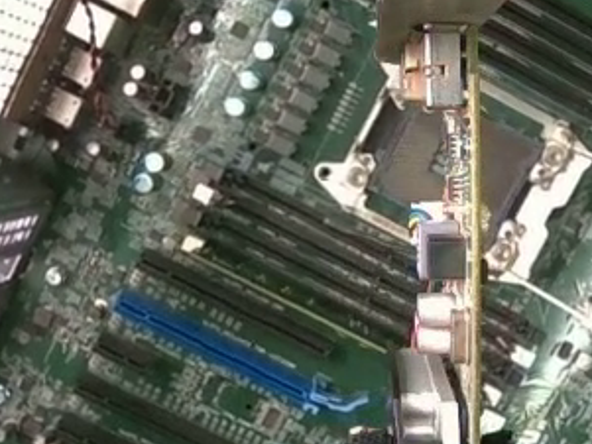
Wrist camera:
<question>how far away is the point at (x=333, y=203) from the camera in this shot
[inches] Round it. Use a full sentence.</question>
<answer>The range from the camera to the point at (x=333, y=203) is 13 inches.</answer>
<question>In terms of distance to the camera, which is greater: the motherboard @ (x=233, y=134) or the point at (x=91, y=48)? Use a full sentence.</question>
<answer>Of the motherboard @ (x=233, y=134) and the point at (x=91, y=48), the one farther from the camera is the motherboard @ (x=233, y=134).</answer>
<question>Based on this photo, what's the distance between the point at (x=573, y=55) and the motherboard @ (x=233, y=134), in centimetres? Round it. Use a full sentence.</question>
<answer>The distance separating the point at (x=573, y=55) and the motherboard @ (x=233, y=134) is roughly 15 centimetres.</answer>
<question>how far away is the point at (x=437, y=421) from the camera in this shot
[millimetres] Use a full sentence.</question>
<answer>In this image, the depth of the point at (x=437, y=421) is roughly 138 millimetres.</answer>
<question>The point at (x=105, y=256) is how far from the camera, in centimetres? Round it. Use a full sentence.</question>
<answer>From where the picture was taken, the point at (x=105, y=256) is about 34 centimetres away.</answer>
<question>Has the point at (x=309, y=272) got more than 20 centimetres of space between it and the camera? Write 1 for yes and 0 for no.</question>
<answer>1</answer>
